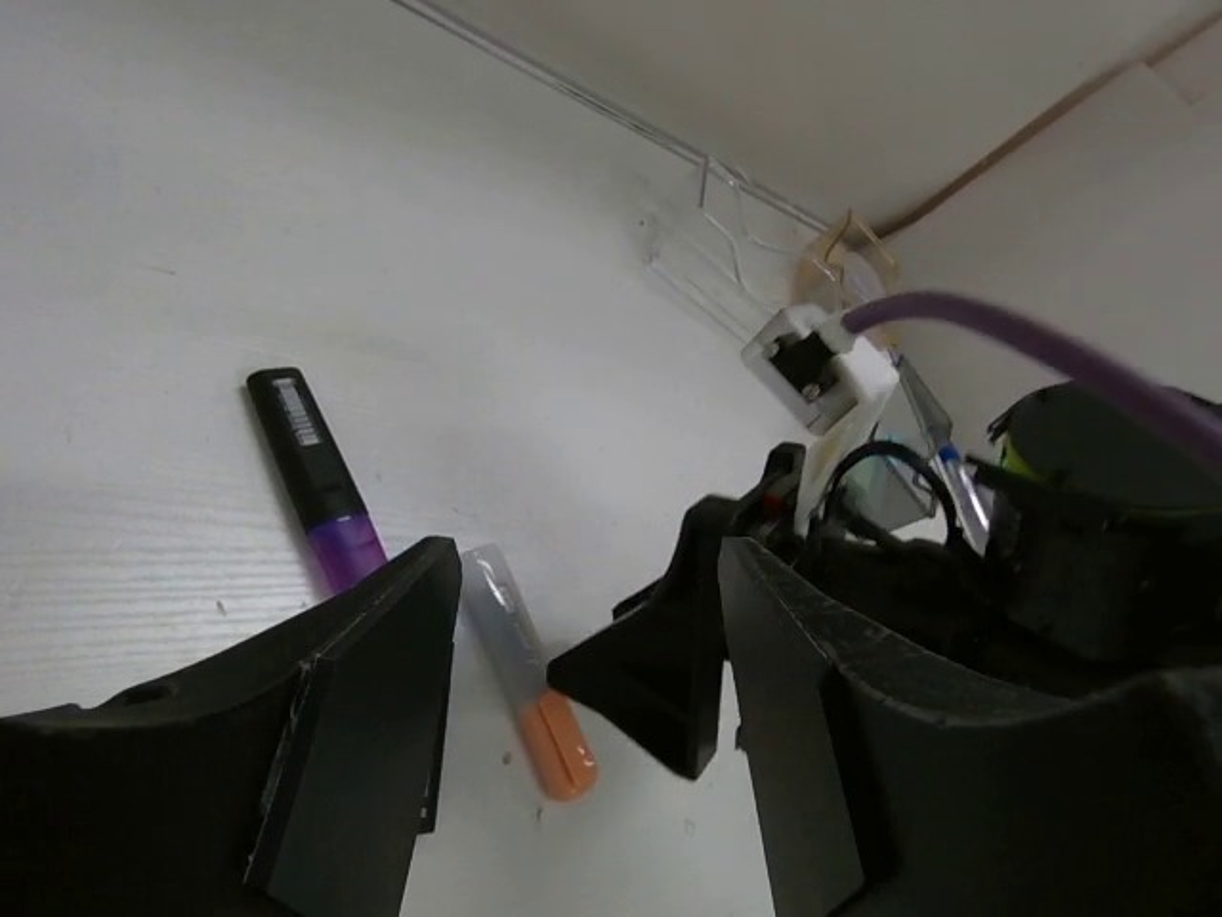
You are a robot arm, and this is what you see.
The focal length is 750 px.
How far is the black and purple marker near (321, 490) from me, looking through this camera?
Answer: 30.3 cm.
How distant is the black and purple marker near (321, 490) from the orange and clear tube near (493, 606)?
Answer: 9.0 cm.
